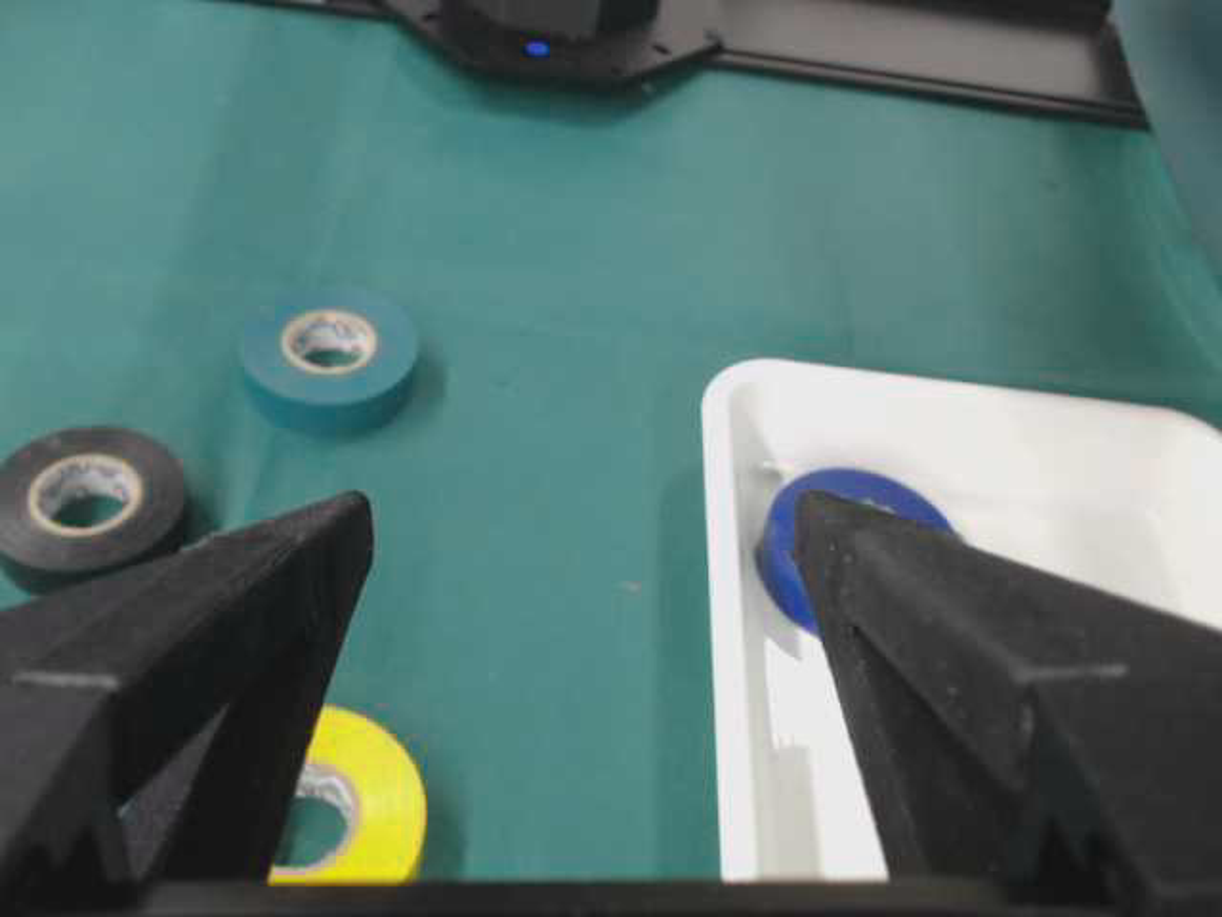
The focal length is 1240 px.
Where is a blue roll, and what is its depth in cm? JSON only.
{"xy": [329, 358], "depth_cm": 50.1}
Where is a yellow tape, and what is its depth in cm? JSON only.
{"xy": [358, 768], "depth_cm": 36.6}
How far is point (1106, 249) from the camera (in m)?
0.640
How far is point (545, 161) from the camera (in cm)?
62.1
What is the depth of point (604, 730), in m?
0.408
